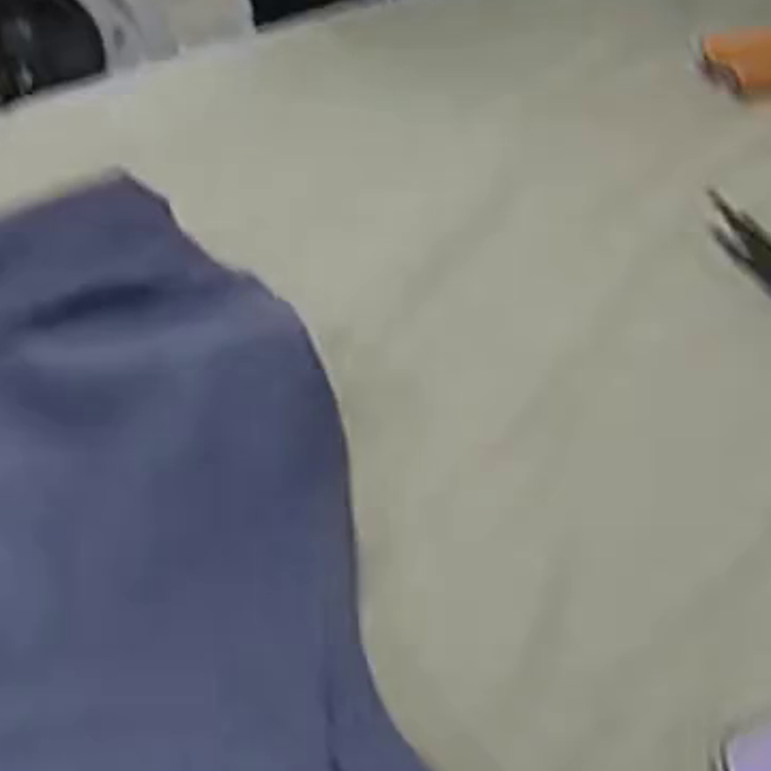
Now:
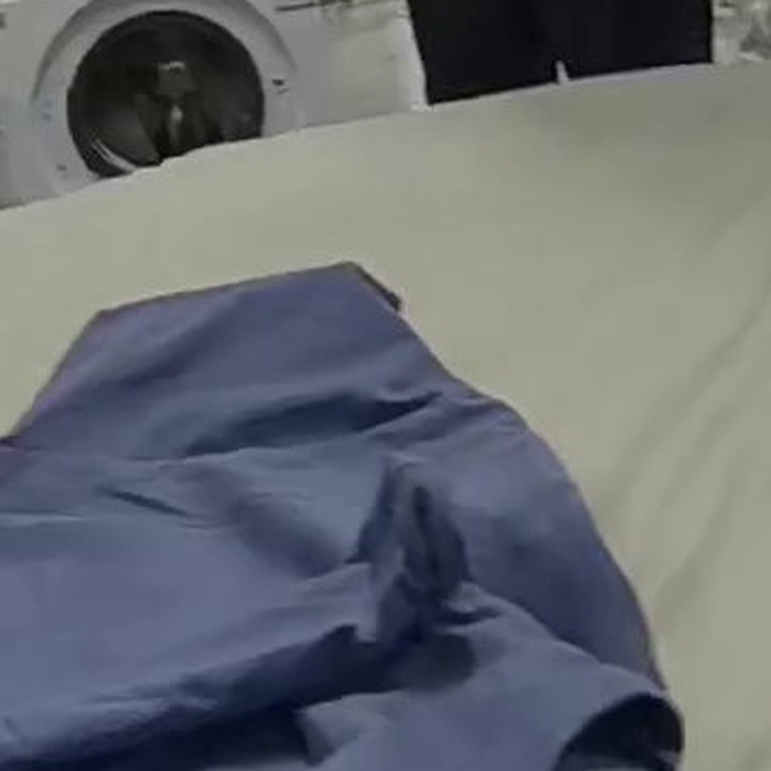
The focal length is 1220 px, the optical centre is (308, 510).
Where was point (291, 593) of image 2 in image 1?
[75, 452]
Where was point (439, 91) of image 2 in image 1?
[262, 21]
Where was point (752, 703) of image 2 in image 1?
[433, 478]
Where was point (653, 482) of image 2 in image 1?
[377, 322]
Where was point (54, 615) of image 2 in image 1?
out of view
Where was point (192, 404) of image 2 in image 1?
out of view
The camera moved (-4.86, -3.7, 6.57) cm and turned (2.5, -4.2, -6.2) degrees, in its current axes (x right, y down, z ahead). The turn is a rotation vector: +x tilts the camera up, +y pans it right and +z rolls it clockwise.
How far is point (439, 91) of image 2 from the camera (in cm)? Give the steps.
In image 1: (262, 21)
Lens distortion: too large to triangulate
Depth: about 158.6 cm
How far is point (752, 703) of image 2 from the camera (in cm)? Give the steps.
In image 1: (433, 478)
Lens distortion: too large to triangulate
Depth: about 29.2 cm
